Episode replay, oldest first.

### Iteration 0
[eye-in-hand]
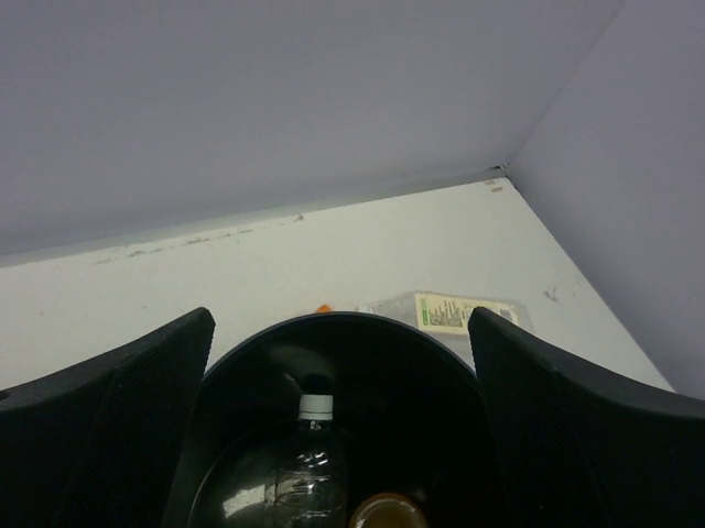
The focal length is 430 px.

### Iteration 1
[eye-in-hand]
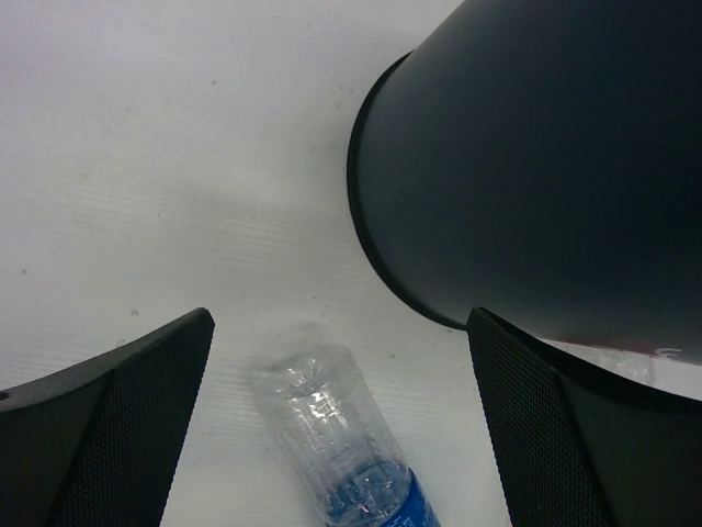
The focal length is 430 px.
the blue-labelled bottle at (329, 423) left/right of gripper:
Left
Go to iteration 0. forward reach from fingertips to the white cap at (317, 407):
3.2 in
